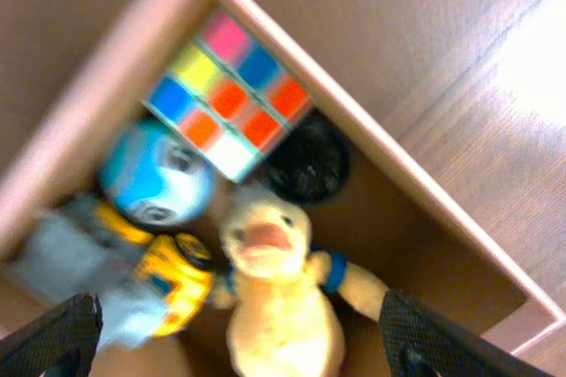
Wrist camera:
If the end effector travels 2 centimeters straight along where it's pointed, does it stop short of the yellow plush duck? Yes.
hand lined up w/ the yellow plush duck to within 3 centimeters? No.
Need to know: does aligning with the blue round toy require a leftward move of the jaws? Yes.
